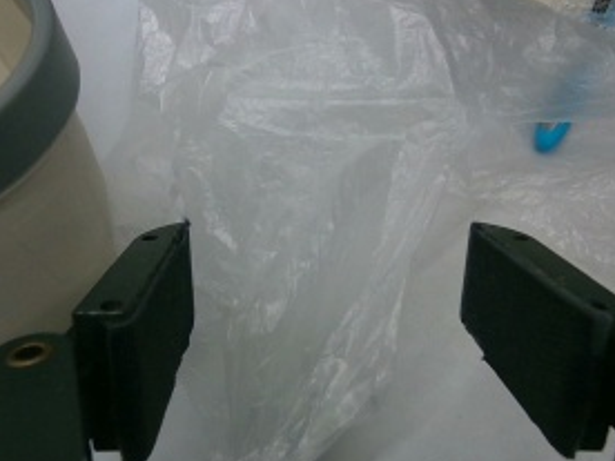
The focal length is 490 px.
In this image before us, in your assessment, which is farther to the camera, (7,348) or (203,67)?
(203,67)

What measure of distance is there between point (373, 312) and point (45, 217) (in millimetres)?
102

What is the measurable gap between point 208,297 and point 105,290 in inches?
3.56

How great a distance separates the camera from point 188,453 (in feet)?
0.452

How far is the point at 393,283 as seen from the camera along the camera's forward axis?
0.167m

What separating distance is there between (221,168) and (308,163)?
3.5cm

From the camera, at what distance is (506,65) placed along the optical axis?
223 mm

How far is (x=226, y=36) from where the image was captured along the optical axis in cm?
23.0

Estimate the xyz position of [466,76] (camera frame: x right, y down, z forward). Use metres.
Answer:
(0.071, -0.069, 0.219)

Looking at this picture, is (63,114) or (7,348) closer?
(7,348)

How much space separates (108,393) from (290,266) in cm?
10.4

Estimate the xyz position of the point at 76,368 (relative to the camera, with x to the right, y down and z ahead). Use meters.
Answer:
(-0.032, 0.019, 0.067)

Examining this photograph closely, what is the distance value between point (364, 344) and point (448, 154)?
0.087 metres

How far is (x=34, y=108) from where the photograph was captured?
0.090m

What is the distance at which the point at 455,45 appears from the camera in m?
0.229

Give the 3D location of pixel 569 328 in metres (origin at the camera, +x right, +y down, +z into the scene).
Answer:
(0.038, 0.014, 0.072)

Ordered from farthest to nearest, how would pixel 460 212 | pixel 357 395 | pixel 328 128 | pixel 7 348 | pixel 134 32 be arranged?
pixel 134 32 > pixel 328 128 > pixel 460 212 > pixel 357 395 > pixel 7 348

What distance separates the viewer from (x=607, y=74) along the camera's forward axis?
0.725 feet

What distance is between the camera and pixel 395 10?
0.241 metres

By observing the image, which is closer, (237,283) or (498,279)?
(498,279)

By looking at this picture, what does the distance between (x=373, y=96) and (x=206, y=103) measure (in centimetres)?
7.3

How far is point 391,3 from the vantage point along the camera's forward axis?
0.243 metres

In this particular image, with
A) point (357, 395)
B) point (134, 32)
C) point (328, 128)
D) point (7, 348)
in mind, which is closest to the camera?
point (7, 348)
